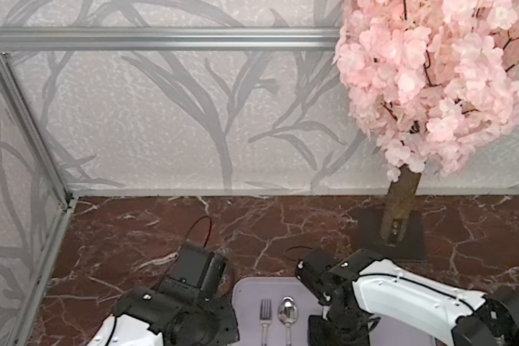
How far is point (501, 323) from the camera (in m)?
0.614
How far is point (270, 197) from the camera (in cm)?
122.7
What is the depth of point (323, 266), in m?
0.820
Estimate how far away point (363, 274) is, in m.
0.713
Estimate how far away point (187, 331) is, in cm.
61.3
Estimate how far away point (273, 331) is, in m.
0.998
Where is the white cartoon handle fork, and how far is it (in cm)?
(266, 309), 102.9 cm
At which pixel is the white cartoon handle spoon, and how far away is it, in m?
(287, 307), 1.010 m
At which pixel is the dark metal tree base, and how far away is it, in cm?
(370, 224), 119.2 cm
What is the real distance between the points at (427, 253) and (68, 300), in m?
0.740
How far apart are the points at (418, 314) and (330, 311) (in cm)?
21.7
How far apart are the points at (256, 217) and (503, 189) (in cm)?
59.9
